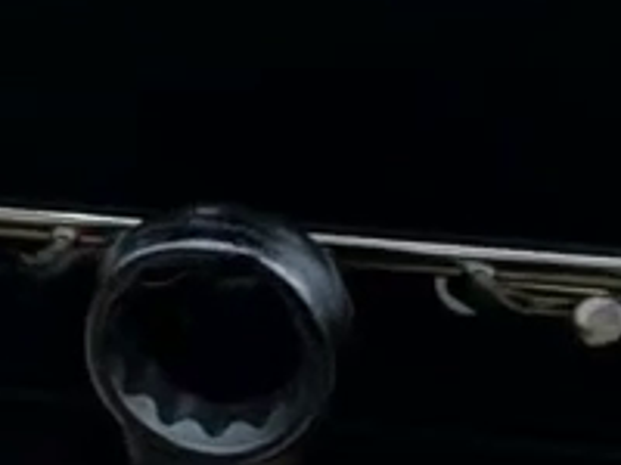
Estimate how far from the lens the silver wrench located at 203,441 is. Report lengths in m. Estimated at 0.093 m.
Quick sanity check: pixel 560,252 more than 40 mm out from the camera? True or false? True.
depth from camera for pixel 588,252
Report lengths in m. Roughly 0.105 m.
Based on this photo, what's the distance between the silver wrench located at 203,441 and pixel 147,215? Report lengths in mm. About 24 mm.
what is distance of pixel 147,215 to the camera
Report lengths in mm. The depth is 100 mm.
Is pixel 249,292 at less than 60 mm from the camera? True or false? False.
